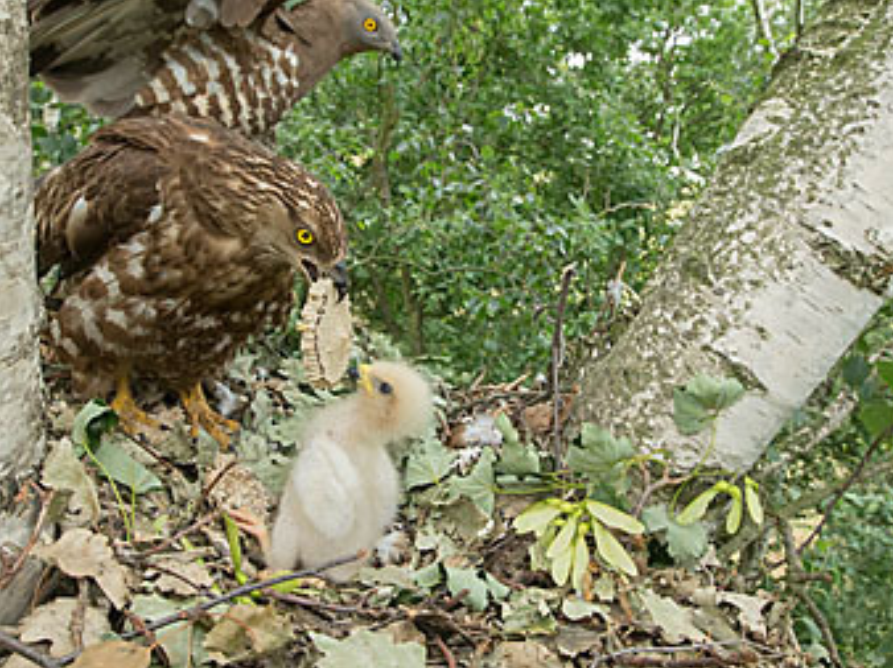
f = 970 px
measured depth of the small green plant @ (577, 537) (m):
0.596
